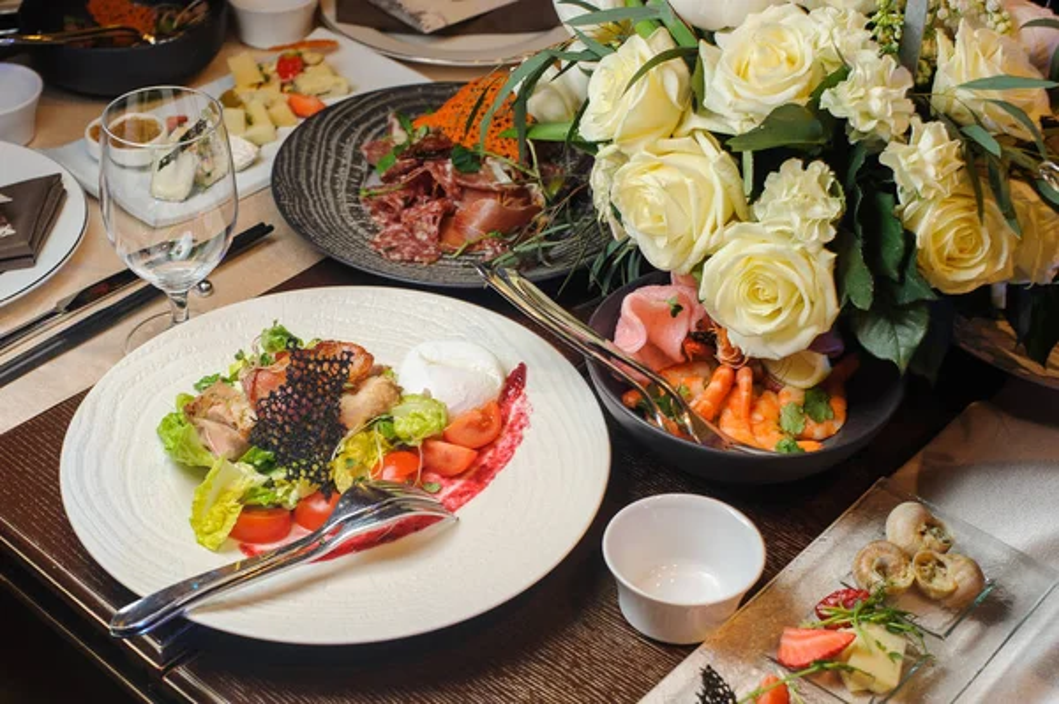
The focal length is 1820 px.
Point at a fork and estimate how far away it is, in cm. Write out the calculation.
Location: (304, 549)
Edge pixels: (110, 630), (424, 493)
Apparent size = √((424 - 110)² + (630 - 493)²) = 343 px
Real size ≈ 18.2 cm
Distance = focal length · real size / apparent size = 1820 · 18.2 / 343 = 96.6 cm
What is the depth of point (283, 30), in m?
1.55
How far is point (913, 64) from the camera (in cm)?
99.3
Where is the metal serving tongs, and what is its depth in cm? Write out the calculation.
Location: (606, 355)
Edge pixels: (479, 263), (768, 454)
Apparent size = √((768 - 479)² + (454 - 263)²) = 346 px
Real size ≈ 20.1 cm
Distance = focal length · real size / apparent size = 1820 · 20.1 / 346 = 105.7 cm
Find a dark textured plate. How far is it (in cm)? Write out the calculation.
Location: (343, 172)
Edge pixels: (283, 147), (565, 274)
Apparent size = √((565 - 283)² + (274 - 147)²) = 309 px
Real size ≈ 22.5 cm
Distance = focal length · real size / apparent size = 1820 · 22.5 / 309 = 132.5 cm
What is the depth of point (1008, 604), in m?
0.98
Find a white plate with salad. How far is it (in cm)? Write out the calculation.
Location: (383, 426)
Edge pixels: (60, 468), (606, 452)
Apparent size = √((606 - 60)² + (468 - 452)²) = 546 px
Real size ≈ 31.0 cm
Distance = focal length · real size / apparent size = 1820 · 31.0 / 546 = 103.3 cm
